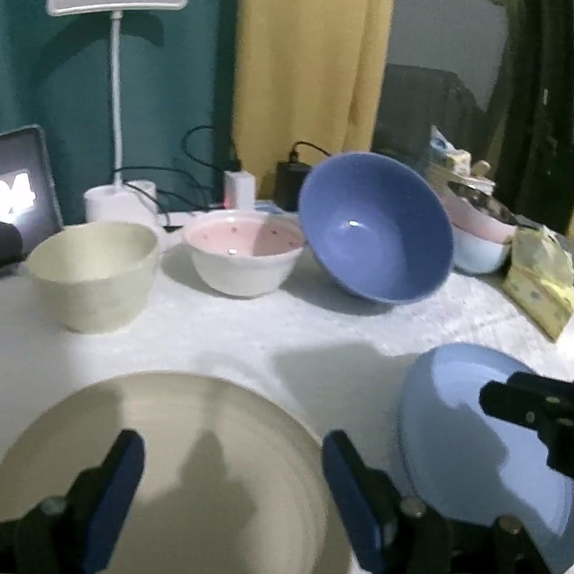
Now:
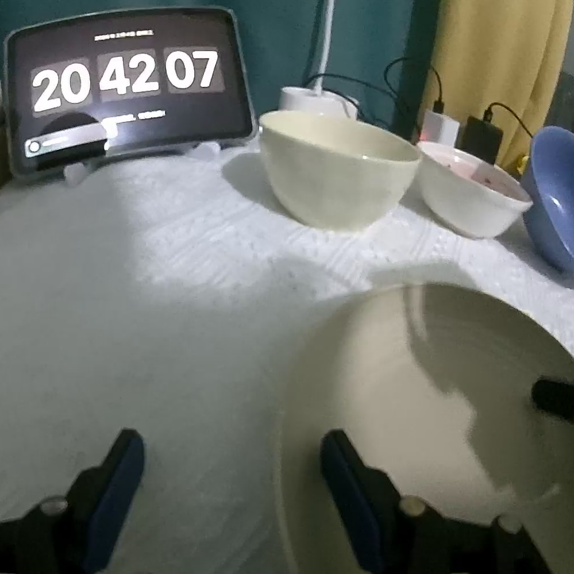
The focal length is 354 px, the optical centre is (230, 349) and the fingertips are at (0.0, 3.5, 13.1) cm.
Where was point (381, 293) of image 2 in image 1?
[91, 389]
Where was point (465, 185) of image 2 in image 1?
[213, 259]
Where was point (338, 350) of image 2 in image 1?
[39, 447]
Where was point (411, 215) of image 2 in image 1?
[185, 293]
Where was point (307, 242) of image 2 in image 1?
[73, 350]
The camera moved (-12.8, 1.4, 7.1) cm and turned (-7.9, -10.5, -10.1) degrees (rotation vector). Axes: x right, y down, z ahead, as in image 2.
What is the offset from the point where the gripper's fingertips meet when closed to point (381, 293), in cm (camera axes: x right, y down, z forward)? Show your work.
In image 1: (91, 389)
Lens distortion: too large to triangulate
Depth by eye ≈ 15.4 cm
Right of the camera ≈ 7.1 cm
Down from the camera ≈ -2.6 cm
Offset = (right, down, depth) - fingertips = (7.1, -2.6, 15.4) - (0.0, 3.5, 13.1) = (7.1, -6.1, 2.3) cm
Is that point where the fingertips would close? no
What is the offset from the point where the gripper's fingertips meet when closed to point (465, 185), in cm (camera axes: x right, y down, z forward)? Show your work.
In image 1: (213, 259)
Lens distortion: too large to triangulate
Depth by eye ≈ 20.8 cm
Right of the camera ≈ 18.3 cm
Down from the camera ≈ -12.8 cm
Offset = (right, down, depth) - fingertips = (18.3, -12.8, 20.8) - (0.0, 3.5, 13.1) = (18.3, -16.3, 7.7) cm
Is that point where the fingertips would close? no
